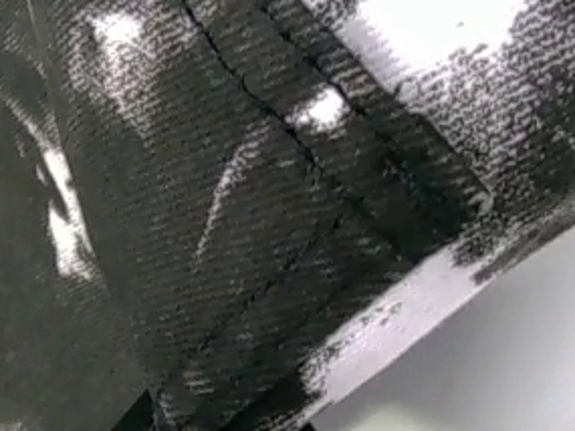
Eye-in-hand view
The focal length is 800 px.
### Does the point at (87, 311) lie farther from the camera than the point at (152, 218)?
yes

### For the log: distance between the point at (392, 421) and the point at (398, 401), in cm?
approximately 0.4 cm

### Is the point at (392, 421) in front of the point at (493, 97), as seen from the camera?
no

### Which of the two, the point at (398, 401) or the point at (406, 61), is further from the camera?
the point at (398, 401)

### what depth is the point at (224, 411) at
Answer in cm.
approximately 11.1 cm

### need distance the point at (152, 218) to the point at (406, 61)
Answer in cm.
approximately 4.2 cm

